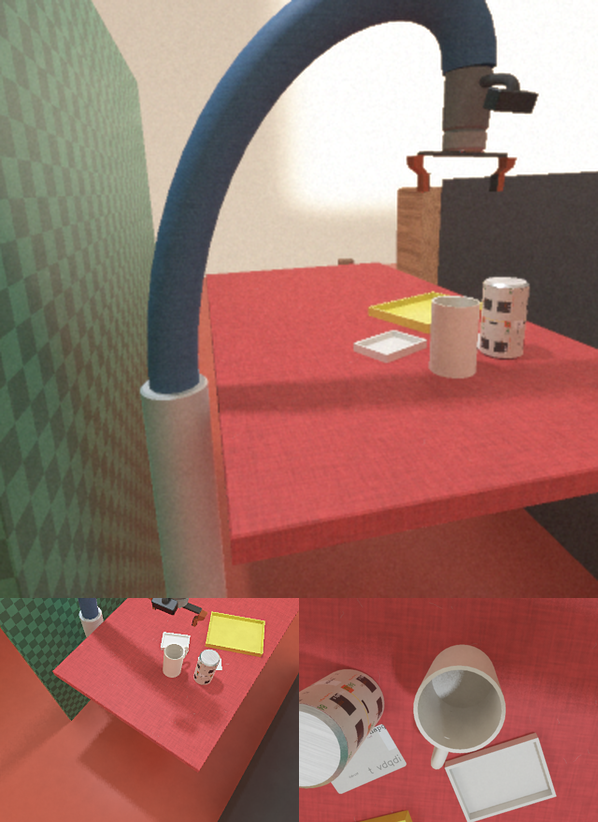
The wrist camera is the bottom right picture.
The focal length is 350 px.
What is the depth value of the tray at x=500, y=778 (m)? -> About 0.388m
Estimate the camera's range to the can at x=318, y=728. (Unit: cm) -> About 25.1cm
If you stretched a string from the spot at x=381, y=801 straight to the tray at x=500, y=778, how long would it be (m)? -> About 0.138m
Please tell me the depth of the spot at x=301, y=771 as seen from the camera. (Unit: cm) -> About 26.2cm
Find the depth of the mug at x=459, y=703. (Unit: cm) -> About 36.2cm
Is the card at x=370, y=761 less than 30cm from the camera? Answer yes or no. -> No
